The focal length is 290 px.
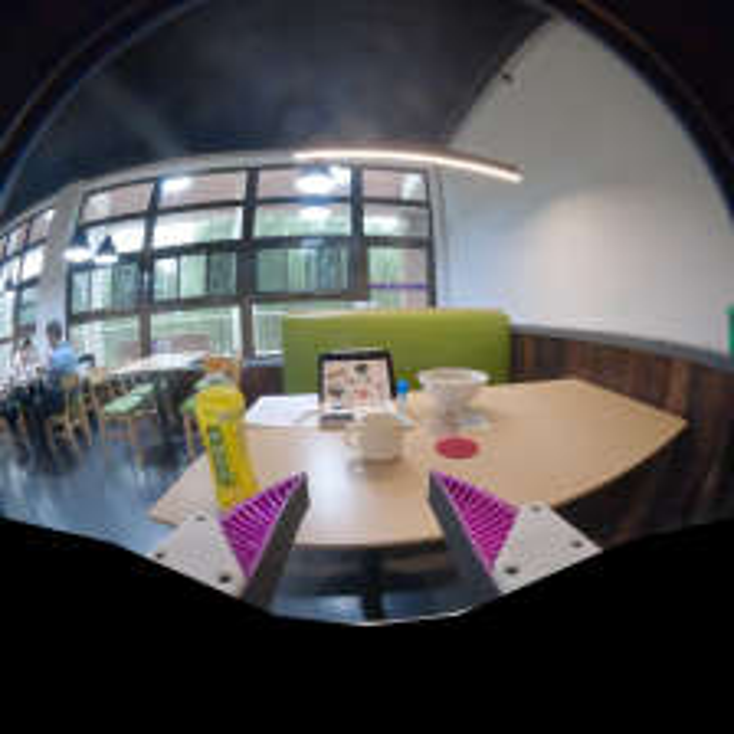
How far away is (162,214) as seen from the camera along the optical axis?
2.43 meters

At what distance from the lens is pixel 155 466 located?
1.82 metres

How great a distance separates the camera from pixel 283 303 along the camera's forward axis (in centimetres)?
312.1

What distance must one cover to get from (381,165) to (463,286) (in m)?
1.93

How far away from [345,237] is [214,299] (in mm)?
1713

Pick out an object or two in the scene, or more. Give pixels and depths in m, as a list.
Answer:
- long curved ceiling light (411, 158): 1.115 m
- white bowl (453, 391): 0.723 m
- yellow bottle (224, 434): 0.333 m
- small red round coaster (457, 447): 0.554 m
- light wooden table (558, 437): 0.543 m
- small white teapot-shaped jug (381, 430): 0.493 m

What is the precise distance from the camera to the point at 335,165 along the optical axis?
2.97 m

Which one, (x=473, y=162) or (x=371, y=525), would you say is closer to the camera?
(x=371, y=525)

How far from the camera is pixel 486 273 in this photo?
225.3cm

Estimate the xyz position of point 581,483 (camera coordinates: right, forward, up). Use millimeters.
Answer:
(362, 350, -201)

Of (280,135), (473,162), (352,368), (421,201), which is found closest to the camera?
(352,368)

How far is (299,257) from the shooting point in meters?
3.11

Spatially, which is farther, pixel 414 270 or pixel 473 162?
pixel 414 270

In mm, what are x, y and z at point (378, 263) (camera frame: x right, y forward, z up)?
(116, 3299, 1222)

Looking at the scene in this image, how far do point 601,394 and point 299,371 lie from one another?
57.33 inches

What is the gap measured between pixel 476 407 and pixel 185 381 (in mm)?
2854

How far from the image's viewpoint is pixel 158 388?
1.95m

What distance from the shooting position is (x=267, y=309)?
309.4 centimetres
